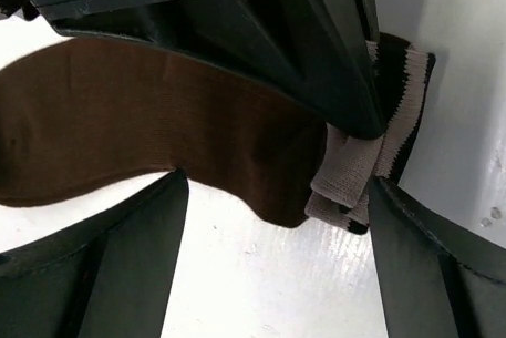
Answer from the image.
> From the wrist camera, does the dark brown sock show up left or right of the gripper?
Left
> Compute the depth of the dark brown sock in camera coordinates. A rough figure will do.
0.24 metres
